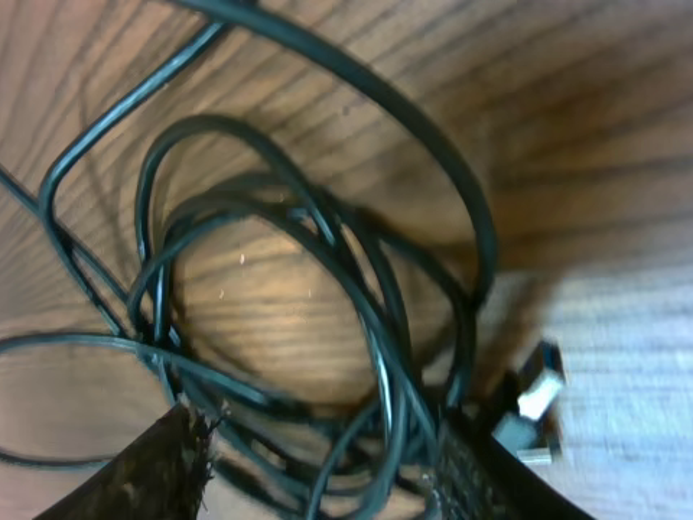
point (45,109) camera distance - 0.17 m.
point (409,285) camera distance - 0.13 m.
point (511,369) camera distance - 0.13 m.
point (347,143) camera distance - 0.12 m.
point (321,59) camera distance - 0.11 m.
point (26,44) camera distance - 0.16 m.
